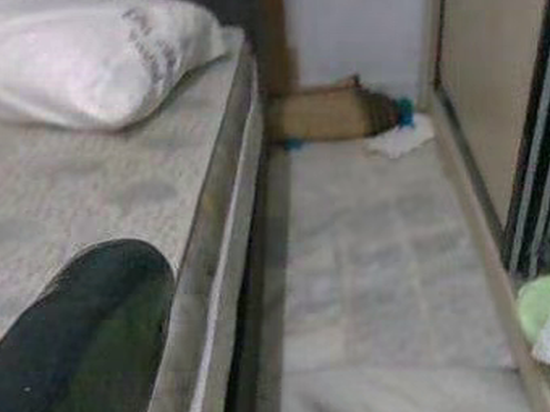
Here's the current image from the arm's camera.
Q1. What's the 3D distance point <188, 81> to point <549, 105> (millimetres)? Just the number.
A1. 610

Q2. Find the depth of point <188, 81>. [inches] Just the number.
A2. 46.5

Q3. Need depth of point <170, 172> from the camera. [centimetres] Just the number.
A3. 92.2

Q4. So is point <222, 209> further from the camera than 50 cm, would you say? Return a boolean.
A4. true

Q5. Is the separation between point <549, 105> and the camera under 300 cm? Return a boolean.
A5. true

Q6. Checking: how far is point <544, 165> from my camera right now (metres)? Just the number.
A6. 1.088

